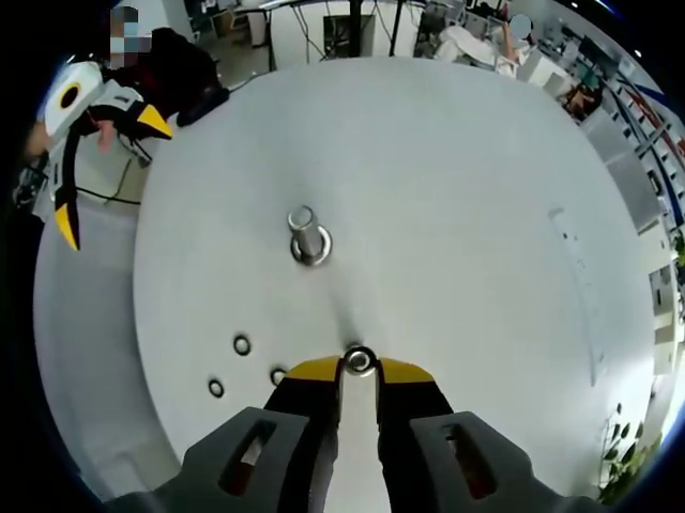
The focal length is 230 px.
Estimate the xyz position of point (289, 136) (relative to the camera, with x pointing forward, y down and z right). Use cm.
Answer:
(25.0, -15.9, -7.7)

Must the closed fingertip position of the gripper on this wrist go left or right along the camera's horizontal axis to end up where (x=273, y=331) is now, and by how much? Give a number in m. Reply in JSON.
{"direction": "left", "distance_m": 0.071}

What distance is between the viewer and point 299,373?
0.280 feet

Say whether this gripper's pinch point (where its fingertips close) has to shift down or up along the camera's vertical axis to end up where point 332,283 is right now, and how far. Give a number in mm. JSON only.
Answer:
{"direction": "up", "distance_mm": 42}

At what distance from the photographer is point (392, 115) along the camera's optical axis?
0.266 metres

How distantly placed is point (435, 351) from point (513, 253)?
5.62 inches

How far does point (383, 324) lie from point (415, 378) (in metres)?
0.104

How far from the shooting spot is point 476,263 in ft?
0.670

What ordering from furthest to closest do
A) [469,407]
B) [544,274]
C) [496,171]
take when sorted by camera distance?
[496,171], [544,274], [469,407]

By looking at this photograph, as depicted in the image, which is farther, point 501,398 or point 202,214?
point 202,214

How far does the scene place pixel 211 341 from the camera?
0.177 meters

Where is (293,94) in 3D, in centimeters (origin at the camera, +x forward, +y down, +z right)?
(28.2, -26.5, -9.0)

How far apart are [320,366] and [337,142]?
24.3 centimetres

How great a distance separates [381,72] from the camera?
0.312 meters

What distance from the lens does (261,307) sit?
0.618 feet

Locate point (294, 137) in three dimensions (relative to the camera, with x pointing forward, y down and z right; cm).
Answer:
(24.9, -15.6, -7.0)

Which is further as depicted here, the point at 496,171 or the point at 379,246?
the point at 496,171

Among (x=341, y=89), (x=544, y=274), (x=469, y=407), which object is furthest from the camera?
(x=341, y=89)

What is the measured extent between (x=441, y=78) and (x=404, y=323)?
1.525ft

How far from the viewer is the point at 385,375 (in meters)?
0.089

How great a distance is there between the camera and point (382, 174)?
23.2cm

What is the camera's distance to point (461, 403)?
0.535ft

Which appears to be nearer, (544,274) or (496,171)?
(544,274)

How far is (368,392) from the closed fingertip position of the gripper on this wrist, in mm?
67

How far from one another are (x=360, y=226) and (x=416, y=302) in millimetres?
88

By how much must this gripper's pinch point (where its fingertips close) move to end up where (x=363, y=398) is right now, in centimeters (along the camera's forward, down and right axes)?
(4.2, 5.4, 0.7)

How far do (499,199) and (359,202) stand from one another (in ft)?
0.578
